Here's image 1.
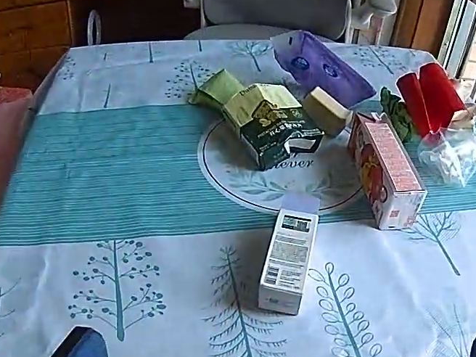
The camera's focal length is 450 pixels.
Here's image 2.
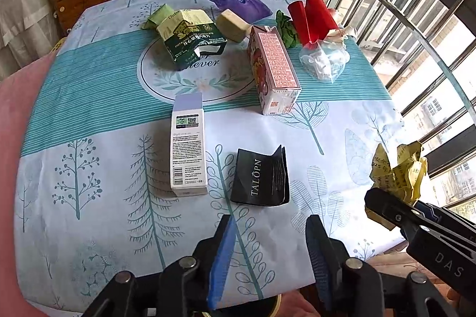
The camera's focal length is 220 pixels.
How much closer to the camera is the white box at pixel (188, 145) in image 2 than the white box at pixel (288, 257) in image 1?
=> 0.155 meters
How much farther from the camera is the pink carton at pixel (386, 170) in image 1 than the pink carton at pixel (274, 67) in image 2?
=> 0.178 meters
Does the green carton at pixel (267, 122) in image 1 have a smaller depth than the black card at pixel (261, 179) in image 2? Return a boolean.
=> False
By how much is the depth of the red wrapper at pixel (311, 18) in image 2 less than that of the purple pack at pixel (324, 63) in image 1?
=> 0.276 meters
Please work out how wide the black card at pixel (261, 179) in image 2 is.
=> Approximately 0.057 meters
